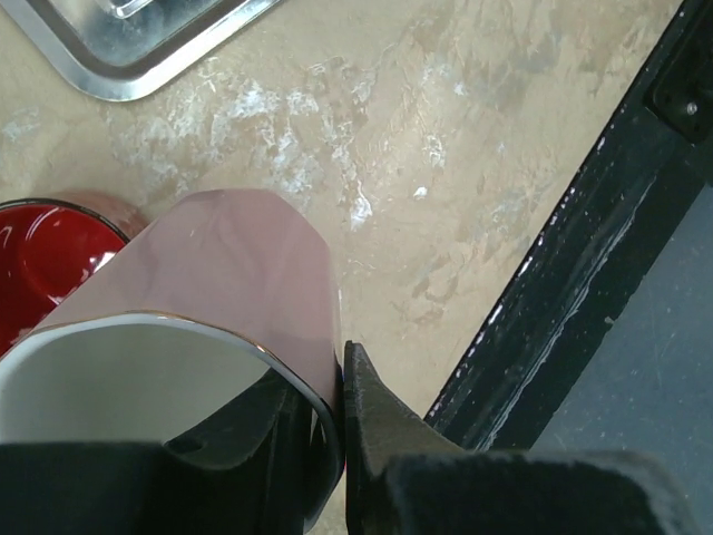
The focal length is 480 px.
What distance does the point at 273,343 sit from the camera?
0.339ft

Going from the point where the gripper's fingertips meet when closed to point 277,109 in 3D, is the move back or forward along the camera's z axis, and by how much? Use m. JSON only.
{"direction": "forward", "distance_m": 0.160}

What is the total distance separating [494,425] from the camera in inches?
16.34

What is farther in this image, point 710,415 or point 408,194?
point 710,415

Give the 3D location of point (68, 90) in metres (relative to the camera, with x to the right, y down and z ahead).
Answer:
(-0.167, -0.102, 0.274)

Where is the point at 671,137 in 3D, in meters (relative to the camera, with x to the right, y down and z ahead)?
(0.257, -0.106, 0.389)

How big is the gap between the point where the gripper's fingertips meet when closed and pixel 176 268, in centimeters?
5.3

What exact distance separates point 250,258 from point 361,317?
0.235m

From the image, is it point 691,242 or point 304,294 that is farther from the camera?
point 691,242

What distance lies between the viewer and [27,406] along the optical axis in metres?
0.116

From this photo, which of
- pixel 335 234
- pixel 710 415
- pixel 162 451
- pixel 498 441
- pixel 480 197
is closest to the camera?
pixel 162 451

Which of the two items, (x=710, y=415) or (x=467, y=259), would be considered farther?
(x=710, y=415)

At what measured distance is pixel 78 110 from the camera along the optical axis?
278 millimetres

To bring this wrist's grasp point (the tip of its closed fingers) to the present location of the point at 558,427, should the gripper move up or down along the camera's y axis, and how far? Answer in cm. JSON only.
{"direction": "down", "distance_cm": 12.0}

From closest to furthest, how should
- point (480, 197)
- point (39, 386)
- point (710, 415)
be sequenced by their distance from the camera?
point (39, 386)
point (480, 197)
point (710, 415)

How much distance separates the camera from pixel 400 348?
37.7cm

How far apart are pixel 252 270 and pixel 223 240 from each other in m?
0.019

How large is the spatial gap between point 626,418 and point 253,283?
18.13 inches

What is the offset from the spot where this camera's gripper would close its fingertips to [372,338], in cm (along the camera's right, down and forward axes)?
(2.1, 2.9, 22.0)

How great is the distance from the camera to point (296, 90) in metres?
0.309

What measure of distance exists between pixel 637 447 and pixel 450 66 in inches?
15.98

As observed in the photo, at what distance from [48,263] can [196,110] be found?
0.421ft

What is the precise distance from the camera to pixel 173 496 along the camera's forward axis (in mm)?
35

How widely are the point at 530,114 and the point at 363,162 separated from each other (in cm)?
13.5

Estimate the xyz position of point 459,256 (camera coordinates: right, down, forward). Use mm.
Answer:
(80, -8, 371)

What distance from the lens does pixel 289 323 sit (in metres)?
0.115

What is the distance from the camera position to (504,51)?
1.118 ft
